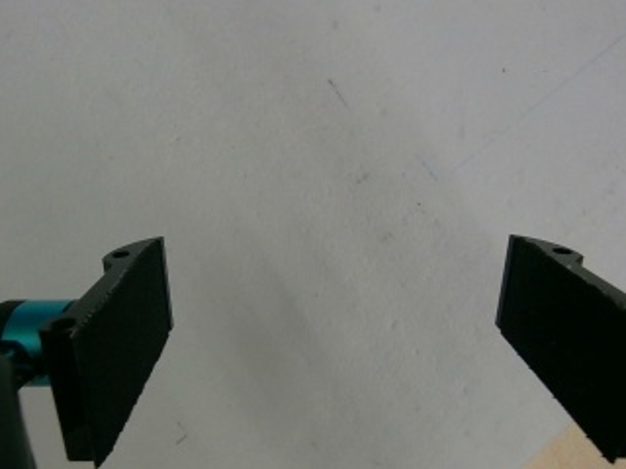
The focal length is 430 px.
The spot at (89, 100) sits 17 cm from the camera.
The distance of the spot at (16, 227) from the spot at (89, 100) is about 6 cm.
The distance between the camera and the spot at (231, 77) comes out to 18 cm.
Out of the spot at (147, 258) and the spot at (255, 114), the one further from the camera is the spot at (255, 114).
